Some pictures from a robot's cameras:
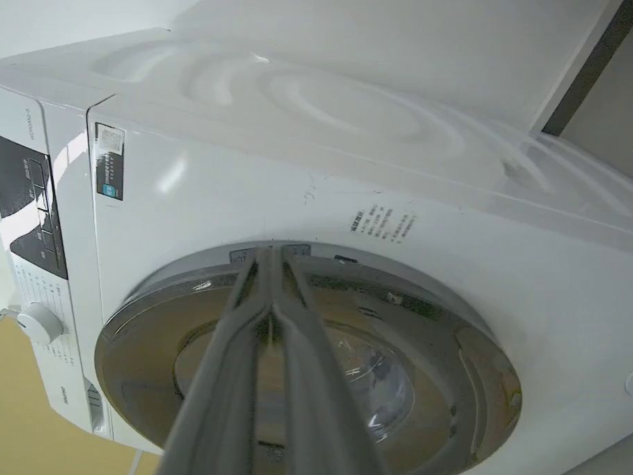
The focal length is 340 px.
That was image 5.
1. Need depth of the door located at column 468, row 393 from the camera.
366 mm
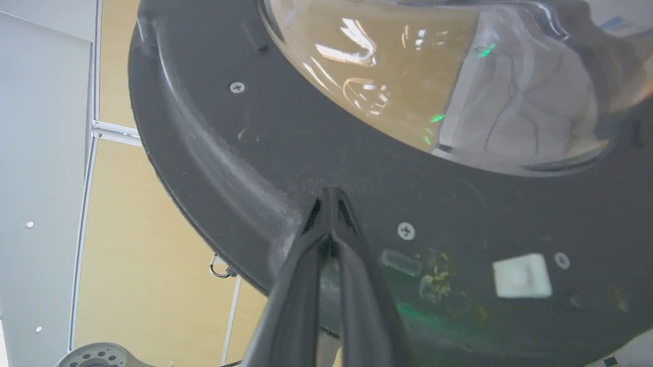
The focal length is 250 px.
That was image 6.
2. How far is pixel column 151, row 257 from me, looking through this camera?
819 mm
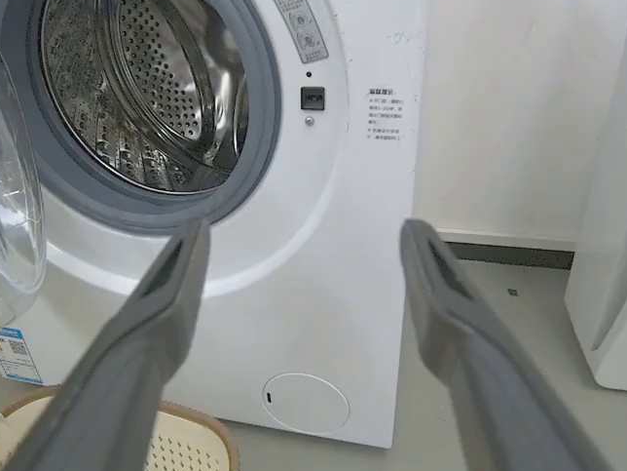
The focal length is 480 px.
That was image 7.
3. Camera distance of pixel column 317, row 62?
424 mm
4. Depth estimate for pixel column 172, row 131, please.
898 mm
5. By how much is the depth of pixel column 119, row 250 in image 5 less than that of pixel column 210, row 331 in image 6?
544 mm
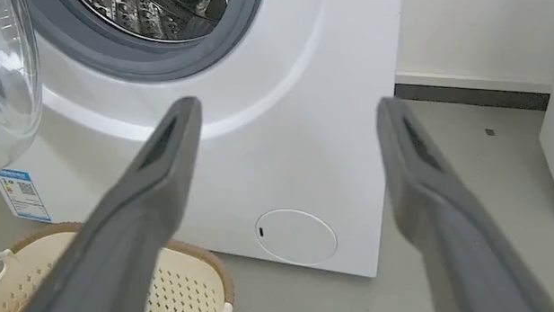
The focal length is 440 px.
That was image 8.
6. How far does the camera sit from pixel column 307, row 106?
483 mm
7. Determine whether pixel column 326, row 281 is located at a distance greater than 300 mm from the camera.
yes
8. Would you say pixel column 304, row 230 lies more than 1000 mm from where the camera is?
no
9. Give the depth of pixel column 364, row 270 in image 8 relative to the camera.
640 mm
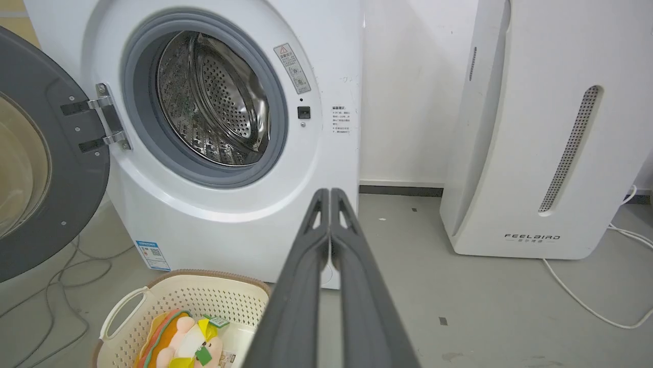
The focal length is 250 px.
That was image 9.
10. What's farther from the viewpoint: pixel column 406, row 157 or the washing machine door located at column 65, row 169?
pixel column 406, row 157
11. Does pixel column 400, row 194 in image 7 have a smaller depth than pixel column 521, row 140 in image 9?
yes
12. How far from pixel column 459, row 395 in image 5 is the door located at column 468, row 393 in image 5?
10 mm
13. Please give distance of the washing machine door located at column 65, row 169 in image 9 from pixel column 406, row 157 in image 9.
958 mm
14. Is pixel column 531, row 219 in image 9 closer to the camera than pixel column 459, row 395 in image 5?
no
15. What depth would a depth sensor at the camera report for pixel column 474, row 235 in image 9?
703 mm
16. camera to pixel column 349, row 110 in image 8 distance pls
473 mm
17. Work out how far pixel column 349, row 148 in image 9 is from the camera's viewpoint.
449 mm
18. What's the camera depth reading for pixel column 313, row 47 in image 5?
665 mm
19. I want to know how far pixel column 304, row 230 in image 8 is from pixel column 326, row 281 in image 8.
113 mm
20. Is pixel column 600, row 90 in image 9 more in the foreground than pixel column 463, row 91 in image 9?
yes
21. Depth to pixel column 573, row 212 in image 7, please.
945 mm
